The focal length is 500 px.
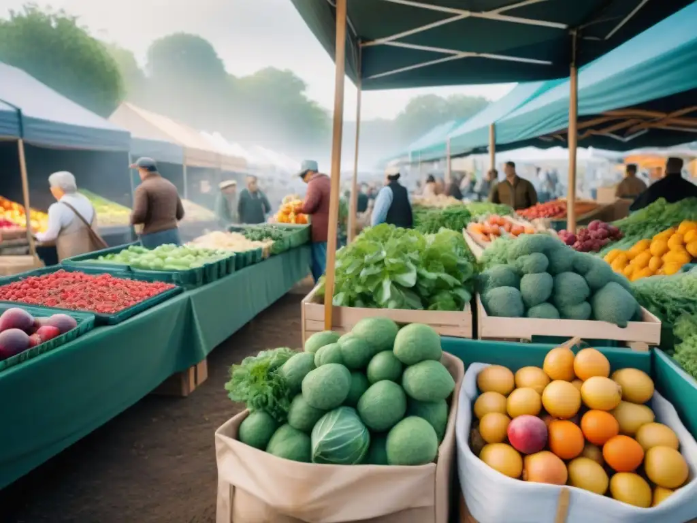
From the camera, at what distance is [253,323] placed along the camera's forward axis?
553 centimetres

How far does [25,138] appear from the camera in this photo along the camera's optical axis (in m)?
5.52

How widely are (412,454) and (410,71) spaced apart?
4.30 meters

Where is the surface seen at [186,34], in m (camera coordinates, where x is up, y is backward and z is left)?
(28.49, -63.22, 20.29)

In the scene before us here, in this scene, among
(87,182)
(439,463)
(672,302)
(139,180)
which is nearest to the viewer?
(439,463)

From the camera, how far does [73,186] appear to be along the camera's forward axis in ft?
16.3

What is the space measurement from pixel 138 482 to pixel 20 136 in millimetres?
4495

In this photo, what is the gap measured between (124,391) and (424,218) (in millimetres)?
4336

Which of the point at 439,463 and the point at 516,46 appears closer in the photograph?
the point at 439,463

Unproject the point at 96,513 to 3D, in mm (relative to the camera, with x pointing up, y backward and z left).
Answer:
(-1164, -2332, 1164)

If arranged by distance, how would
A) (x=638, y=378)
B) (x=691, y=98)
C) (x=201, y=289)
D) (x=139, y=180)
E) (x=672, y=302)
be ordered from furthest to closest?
1. (x=139, y=180)
2. (x=691, y=98)
3. (x=201, y=289)
4. (x=672, y=302)
5. (x=638, y=378)

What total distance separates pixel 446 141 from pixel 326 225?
241 inches

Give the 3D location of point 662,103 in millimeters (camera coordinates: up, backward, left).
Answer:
(1988, -6355, -3964)

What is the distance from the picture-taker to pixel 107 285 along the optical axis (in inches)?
130

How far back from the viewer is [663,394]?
1.79 meters

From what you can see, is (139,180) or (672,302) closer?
(672,302)

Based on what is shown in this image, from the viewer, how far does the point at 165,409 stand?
3443mm

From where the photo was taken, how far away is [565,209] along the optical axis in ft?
26.2

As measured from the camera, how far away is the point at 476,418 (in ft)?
5.59

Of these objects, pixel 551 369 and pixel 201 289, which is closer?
pixel 551 369

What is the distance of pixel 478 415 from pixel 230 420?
0.80 m

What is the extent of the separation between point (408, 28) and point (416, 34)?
117 millimetres

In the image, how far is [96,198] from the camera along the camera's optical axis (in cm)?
895
